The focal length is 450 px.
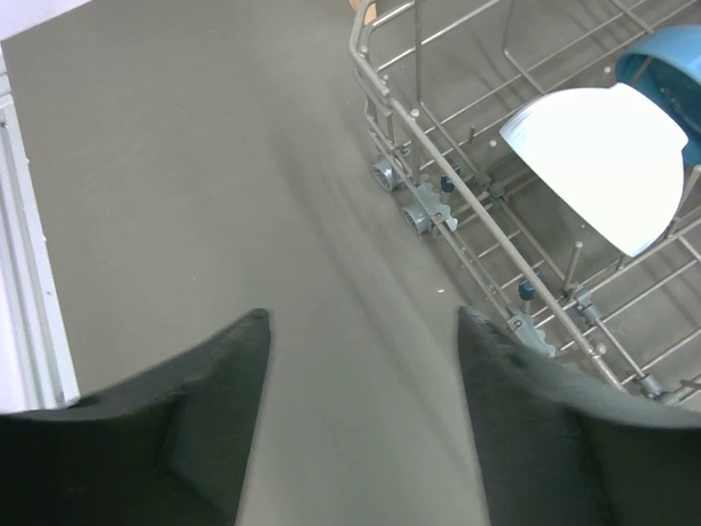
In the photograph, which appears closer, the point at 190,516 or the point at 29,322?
the point at 190,516

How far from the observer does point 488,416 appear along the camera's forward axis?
110 mm

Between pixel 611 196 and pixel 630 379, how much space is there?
0.159m

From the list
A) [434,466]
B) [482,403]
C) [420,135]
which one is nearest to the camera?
[482,403]

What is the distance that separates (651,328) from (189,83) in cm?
47.8

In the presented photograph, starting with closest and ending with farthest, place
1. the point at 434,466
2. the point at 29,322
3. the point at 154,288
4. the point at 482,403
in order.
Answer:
the point at 482,403 → the point at 434,466 → the point at 154,288 → the point at 29,322

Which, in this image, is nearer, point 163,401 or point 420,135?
point 163,401

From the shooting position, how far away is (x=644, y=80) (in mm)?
304

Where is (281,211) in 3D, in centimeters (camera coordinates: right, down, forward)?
(-6.2, -4.7, 40.5)

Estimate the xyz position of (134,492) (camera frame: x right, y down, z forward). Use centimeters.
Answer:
(-3.2, 3.4, 6.6)

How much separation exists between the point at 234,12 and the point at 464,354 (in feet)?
1.583

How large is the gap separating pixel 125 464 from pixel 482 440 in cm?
8.7

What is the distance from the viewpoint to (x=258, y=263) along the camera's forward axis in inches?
15.55

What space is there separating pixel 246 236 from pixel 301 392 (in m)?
0.145

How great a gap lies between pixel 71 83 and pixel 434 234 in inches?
16.68

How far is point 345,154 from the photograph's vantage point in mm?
413

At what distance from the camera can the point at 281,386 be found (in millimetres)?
363

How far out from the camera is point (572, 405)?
0.069 metres

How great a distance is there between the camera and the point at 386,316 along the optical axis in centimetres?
36.6

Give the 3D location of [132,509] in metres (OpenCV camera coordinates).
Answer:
(-0.033, 0.037, 0.068)

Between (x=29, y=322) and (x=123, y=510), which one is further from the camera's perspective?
(x=29, y=322)

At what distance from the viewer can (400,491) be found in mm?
330

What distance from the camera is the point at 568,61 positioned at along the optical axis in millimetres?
409
